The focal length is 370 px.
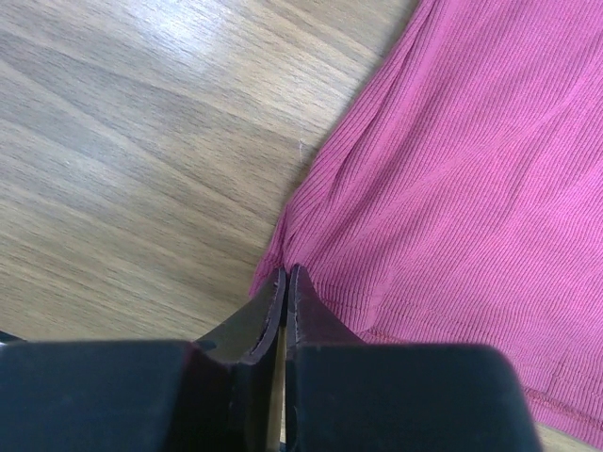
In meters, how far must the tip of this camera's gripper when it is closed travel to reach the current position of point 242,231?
0.026

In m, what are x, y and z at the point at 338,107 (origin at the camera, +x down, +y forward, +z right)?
(-0.046, 0.141, 0.013)

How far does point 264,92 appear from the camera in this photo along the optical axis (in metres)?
0.137

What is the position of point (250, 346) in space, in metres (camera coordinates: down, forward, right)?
(0.023, 0.074, -0.011)

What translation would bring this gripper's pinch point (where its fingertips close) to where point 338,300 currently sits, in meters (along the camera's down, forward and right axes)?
(0.011, 0.006, 0.020)

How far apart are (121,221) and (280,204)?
0.206 feet

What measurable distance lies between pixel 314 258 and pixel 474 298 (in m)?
0.073

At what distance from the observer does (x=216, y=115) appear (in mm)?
138

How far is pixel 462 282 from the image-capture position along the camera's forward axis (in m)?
0.159

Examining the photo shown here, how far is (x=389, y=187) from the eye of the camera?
14.6 cm

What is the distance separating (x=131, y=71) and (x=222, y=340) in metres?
0.107

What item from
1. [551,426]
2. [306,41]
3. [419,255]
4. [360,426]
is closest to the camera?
[360,426]

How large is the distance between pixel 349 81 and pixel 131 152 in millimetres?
86

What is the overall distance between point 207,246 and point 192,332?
40 millimetres

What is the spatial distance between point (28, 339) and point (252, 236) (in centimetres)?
10.4

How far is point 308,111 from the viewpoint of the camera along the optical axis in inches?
5.53

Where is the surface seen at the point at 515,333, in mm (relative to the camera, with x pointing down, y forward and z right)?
(48, 168, 97)

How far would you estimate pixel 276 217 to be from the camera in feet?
0.491

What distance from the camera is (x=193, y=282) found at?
0.505 feet

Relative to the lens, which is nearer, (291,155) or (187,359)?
(187,359)

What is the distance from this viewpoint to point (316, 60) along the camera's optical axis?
0.136 metres

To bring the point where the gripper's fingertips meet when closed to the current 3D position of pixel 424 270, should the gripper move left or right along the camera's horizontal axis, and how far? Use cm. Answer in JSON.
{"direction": "right", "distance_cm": 5.6}

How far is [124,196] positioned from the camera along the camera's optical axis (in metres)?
0.143

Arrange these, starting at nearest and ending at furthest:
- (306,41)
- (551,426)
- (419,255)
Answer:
(306,41) < (419,255) < (551,426)

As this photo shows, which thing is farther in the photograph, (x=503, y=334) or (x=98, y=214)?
(x=503, y=334)

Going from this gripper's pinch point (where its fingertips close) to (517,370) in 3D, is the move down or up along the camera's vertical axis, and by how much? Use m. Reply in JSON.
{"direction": "down", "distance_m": 0.048}

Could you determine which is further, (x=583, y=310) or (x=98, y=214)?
(x=583, y=310)
